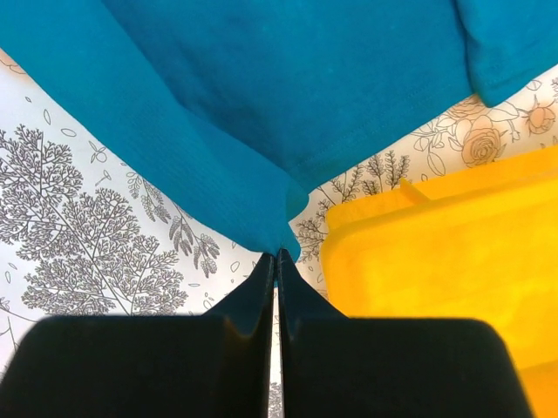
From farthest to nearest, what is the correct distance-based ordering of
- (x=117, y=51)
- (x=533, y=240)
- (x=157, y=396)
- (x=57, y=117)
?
1. (x=533, y=240)
2. (x=57, y=117)
3. (x=117, y=51)
4. (x=157, y=396)

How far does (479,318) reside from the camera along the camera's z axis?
0.285m

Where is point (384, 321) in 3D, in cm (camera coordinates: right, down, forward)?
(1.0, 1.1, 3.4)

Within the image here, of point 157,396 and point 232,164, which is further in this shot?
point 232,164

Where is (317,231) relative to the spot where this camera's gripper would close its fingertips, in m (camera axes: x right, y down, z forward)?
(0.027, -0.007, 0.082)

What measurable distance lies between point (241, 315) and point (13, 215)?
194 mm

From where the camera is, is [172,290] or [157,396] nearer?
[157,396]

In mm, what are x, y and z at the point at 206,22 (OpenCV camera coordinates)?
(-36, -94, 168)

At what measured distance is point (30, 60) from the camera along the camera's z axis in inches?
5.76

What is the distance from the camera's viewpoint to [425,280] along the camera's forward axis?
259 mm

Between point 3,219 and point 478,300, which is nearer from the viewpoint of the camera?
point 3,219

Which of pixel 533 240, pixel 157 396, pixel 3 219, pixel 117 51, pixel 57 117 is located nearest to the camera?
pixel 157 396

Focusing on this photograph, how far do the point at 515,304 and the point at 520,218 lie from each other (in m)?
0.086

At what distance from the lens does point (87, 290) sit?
0.754 ft

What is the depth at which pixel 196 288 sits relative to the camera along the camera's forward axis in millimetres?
240

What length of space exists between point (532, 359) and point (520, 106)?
24.7 centimetres

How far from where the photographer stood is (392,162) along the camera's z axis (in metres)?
0.215

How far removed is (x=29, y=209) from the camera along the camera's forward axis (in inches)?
7.90

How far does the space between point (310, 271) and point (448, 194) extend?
0.340 ft

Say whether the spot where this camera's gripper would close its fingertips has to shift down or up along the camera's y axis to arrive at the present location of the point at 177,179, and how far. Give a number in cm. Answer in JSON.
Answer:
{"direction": "up", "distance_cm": 3.4}

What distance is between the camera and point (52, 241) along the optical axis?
0.211 metres

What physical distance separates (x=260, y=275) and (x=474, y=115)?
0.178 metres

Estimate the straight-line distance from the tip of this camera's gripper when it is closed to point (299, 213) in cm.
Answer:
6.9

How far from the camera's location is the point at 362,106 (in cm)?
19.5

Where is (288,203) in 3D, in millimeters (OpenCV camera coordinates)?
(5, -5, 195)

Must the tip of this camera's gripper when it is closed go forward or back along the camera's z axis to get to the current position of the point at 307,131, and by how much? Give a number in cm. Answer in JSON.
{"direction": "forward", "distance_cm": 4.8}

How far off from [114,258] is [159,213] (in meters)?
0.045
